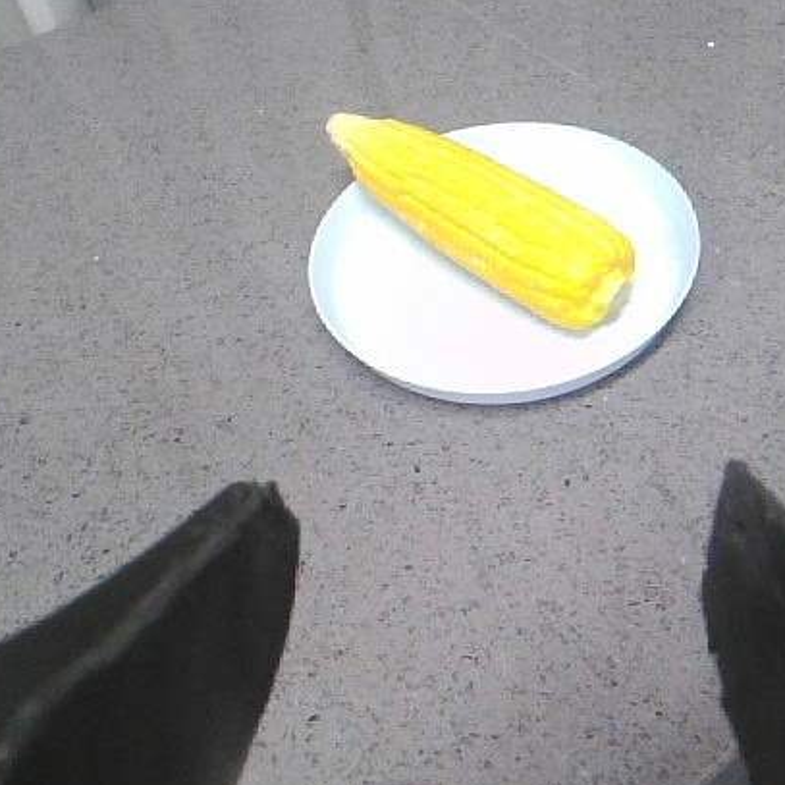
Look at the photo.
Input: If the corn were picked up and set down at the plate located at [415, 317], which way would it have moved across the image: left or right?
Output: left
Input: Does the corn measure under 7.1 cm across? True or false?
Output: true
